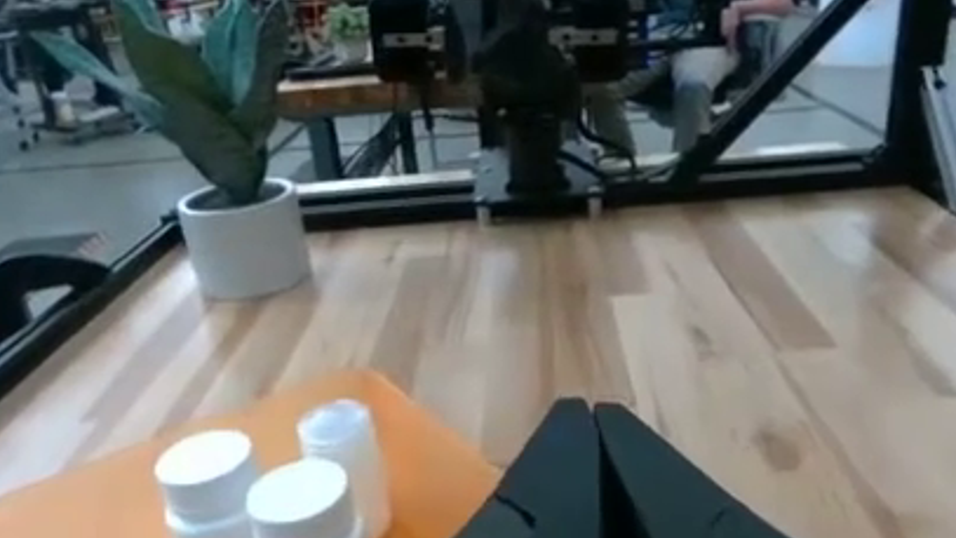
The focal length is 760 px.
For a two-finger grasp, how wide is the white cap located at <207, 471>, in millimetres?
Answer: 34 mm.
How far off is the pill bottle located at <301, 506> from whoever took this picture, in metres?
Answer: 0.248 m.
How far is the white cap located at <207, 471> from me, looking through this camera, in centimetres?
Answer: 26.9 cm.
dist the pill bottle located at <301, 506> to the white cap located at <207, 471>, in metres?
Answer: 0.046 m.
